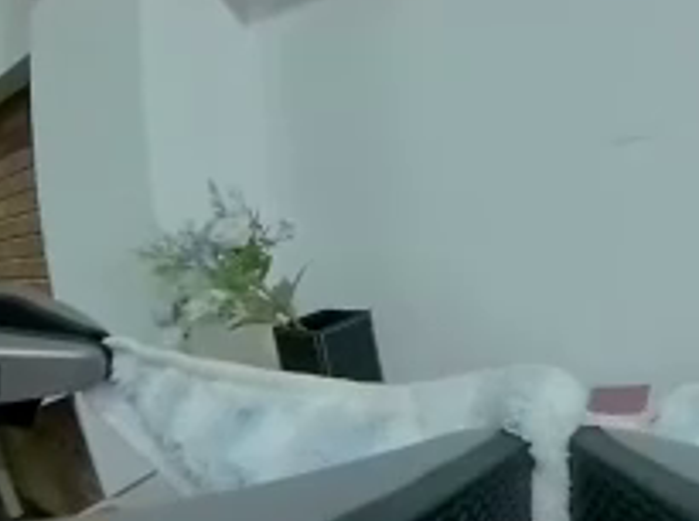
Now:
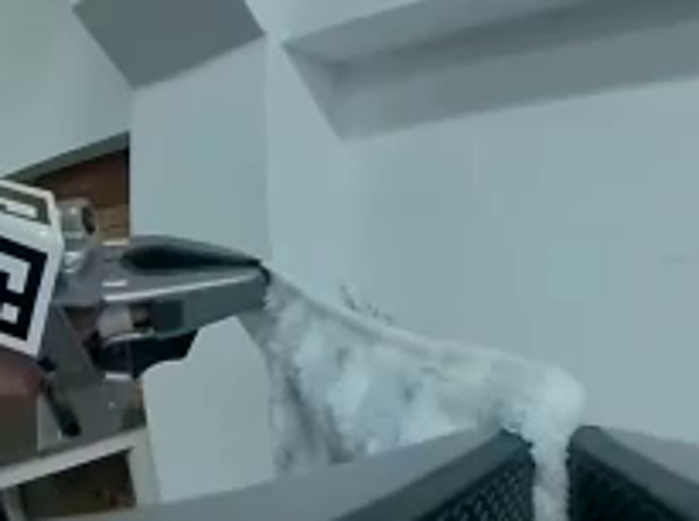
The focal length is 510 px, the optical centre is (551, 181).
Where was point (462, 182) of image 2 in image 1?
[376, 56]
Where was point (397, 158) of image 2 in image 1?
[304, 37]
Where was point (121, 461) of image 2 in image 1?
[74, 408]
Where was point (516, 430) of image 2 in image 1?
on the gripper
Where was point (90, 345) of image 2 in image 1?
moved
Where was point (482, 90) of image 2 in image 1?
out of view
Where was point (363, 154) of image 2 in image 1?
[269, 39]
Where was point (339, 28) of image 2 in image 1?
out of view
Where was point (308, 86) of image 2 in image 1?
out of view
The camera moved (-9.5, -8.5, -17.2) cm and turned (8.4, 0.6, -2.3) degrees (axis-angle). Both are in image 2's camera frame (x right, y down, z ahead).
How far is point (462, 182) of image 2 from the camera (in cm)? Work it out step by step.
Same point in image 1: (376, 56)
Lens distortion: too large to triangulate
Depth: about 88.2 cm
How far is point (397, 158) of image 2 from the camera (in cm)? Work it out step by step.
Same point in image 1: (304, 37)
Lens distortion: too large to triangulate
Depth: about 91.8 cm
